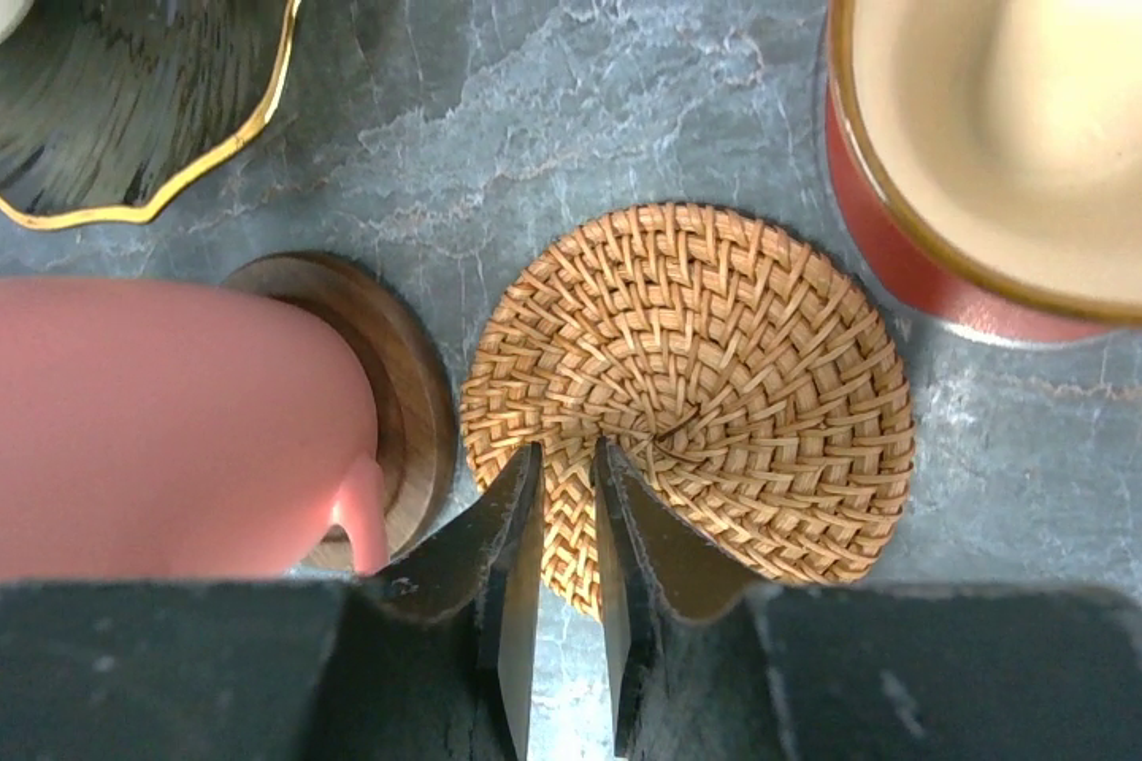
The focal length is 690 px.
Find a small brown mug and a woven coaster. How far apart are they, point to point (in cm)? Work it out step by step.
Small brown mug: at (1050, 143), depth ≈ 10.9 cm
Woven coaster: at (701, 381), depth ≈ 14.3 cm
Gap across the image ≈ 6.3 cm
Depth gap = 14.3 − 10.9 = 3.4 cm
Distance = √(gap across the image² + depth gap²) = √(6.3² + 3.4²) = 7.2 cm
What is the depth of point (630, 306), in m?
0.146
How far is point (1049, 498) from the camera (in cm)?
12.6
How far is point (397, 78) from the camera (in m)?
0.161
